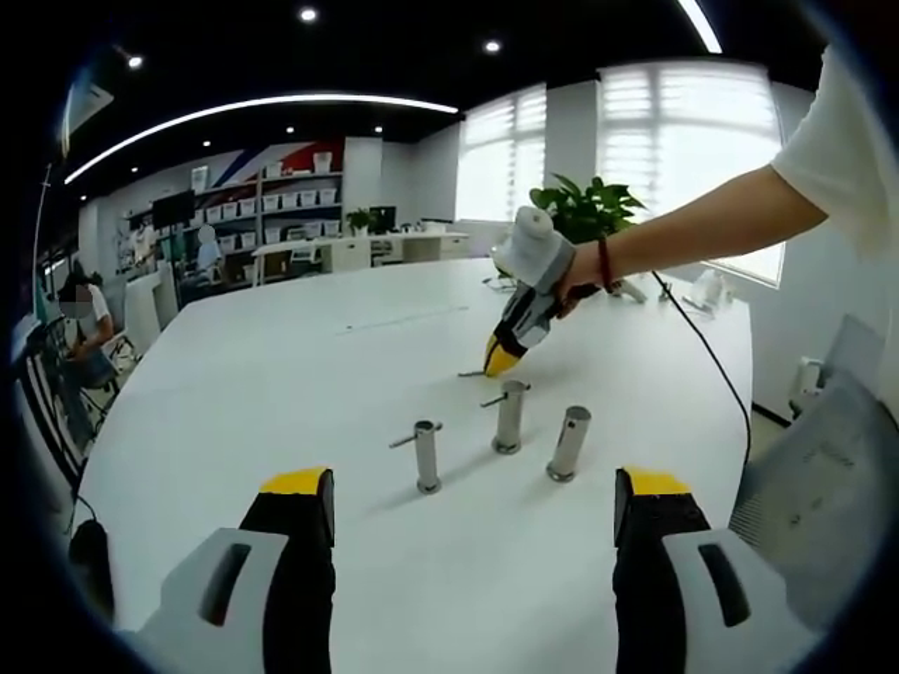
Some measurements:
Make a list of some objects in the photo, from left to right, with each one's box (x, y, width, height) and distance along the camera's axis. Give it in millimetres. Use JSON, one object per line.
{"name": "white desk", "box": [81, 260, 665, 414], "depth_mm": 157}
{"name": "white storage bin", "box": [218, 234, 18, 20], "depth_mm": 3452}
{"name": "white desk", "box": [253, 232, 216, 54], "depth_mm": 2742}
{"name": "white storage bin", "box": [299, 190, 17, 18], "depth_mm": 4051}
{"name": "white storage bin", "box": [305, 220, 18, 19], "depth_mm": 4279}
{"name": "white storage bin", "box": [313, 152, 20, 21], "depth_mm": 3951}
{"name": "metal cylinder", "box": [414, 420, 27, 74], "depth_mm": 203}
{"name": "metal cylinder", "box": [492, 381, 36, 74], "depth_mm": 247}
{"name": "green potted plant", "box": [530, 174, 115, 70], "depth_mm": 743}
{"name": "metal cylinder", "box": [546, 406, 45, 77], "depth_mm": 214}
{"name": "red bracelet", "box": [597, 237, 17, 55], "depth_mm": 278}

